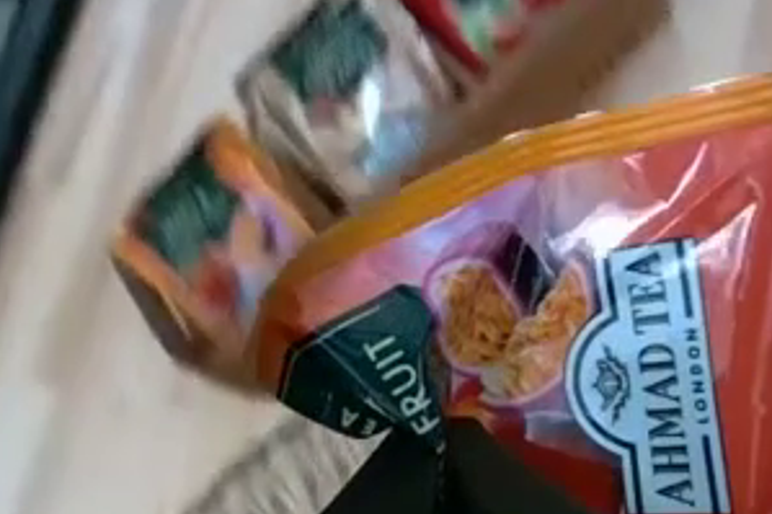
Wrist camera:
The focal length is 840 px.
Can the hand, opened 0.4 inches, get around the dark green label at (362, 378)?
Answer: nope
